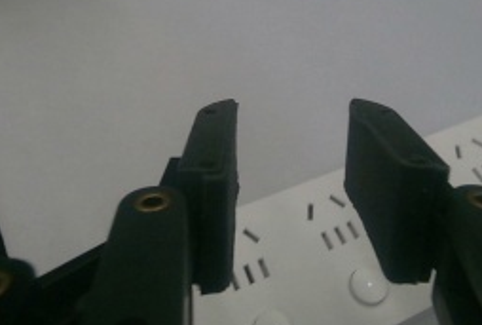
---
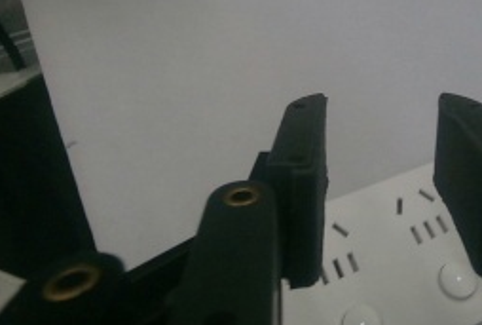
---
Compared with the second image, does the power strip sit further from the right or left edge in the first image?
right
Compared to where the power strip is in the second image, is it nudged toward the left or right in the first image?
left
